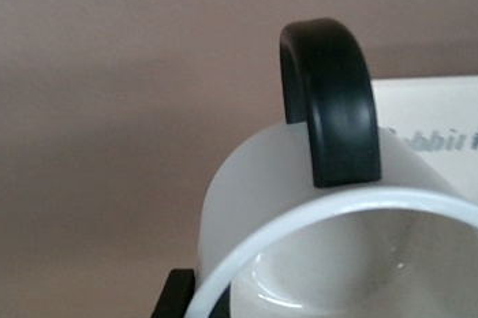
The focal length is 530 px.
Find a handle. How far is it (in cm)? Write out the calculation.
Position in the image: (324, 71)
Edge pixels: (319, 20), (339, 185)
Apparent size = sqrt((339 - 319)^2 + (185 - 20)^2) = 166 px
True size: about 4.1 cm
Depth = focal length * true size / apparent size = 530 * 4.1 / 166 = 13.1 cm
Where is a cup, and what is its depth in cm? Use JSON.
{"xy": [357, 255], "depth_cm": 19.7}
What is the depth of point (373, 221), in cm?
19.3
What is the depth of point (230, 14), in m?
0.345
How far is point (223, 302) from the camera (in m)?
0.135
